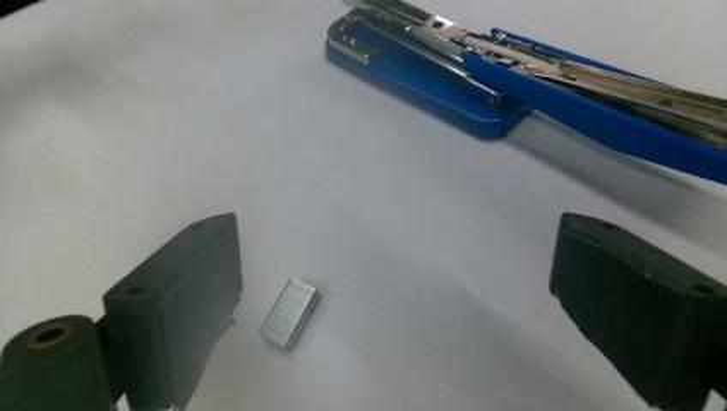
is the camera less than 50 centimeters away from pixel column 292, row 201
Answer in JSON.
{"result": true}
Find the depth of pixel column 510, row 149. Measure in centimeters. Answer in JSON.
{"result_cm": 18}
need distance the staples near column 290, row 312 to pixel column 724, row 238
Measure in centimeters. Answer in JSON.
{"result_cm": 16}
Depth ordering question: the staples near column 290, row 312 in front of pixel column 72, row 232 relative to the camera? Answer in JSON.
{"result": true}
